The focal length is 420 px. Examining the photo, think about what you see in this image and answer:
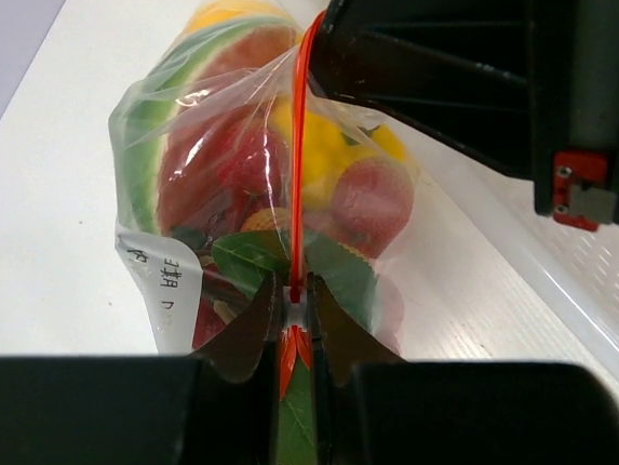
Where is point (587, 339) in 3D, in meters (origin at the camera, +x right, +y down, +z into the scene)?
(0.099, 0.038, 0.149)

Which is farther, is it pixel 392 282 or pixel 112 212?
pixel 112 212

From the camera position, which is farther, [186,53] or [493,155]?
[186,53]

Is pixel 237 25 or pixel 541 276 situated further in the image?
pixel 237 25

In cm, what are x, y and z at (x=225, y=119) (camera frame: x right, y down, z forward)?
(-3.1, -4.1, 15.4)

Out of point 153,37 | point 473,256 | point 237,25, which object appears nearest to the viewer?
point 237,25

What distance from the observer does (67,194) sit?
44.2cm

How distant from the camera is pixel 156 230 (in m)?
0.15

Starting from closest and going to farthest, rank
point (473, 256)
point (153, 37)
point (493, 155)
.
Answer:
point (493, 155) → point (473, 256) → point (153, 37)

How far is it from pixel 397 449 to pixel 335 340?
5.7 centimetres

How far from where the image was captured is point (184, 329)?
0.15 meters

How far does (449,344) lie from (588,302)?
13.2cm

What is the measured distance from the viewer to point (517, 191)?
0.571 feet

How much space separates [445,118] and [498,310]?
0.19 meters

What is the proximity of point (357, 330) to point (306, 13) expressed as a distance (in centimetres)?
15.3

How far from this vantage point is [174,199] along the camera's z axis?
0.500 feet

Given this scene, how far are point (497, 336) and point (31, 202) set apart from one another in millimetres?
492

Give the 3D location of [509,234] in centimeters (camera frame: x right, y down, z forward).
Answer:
(7.5, 0.1, 15.8)

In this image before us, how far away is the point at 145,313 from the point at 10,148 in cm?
27.6

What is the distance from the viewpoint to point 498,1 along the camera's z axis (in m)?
0.08

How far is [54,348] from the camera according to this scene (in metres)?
0.47

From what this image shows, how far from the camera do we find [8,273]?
19.91 inches

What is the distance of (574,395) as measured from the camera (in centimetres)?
3.3
